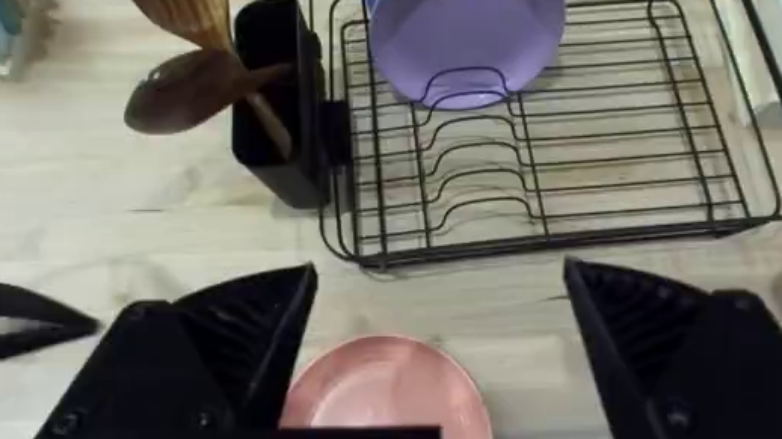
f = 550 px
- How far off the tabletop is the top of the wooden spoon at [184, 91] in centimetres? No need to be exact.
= 23
